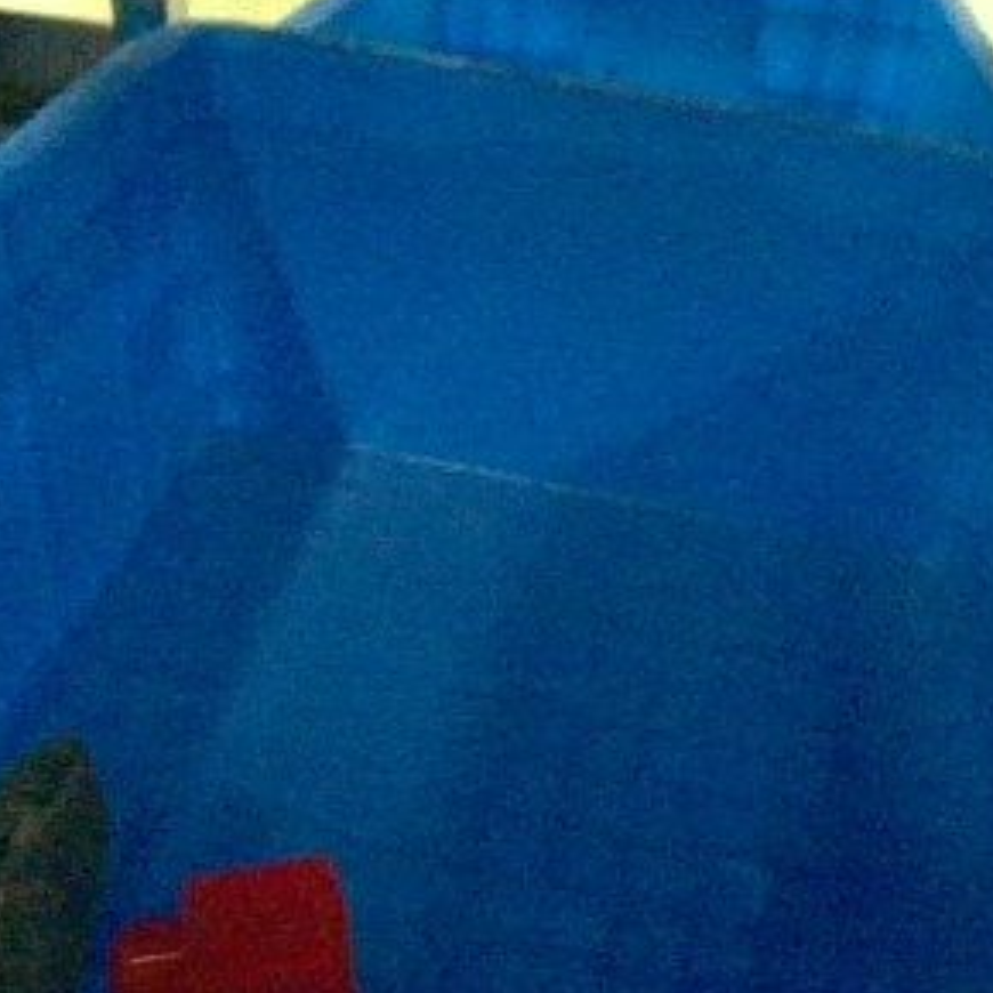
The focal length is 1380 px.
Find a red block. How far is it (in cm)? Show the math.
Position in the image: (244, 946)
Edges: (111, 978), (351, 938)
Span in the image = sqrt((351 - 111)^2 + (978 - 938)^2) = 243 px
True span: about 6.2 cm
Depth = focal length * true span / span in the image = 1380 * 6.2 / 243 = 35.2 cm
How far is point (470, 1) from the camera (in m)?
0.838
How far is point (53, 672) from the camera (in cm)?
43.4
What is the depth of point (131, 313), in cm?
44.2
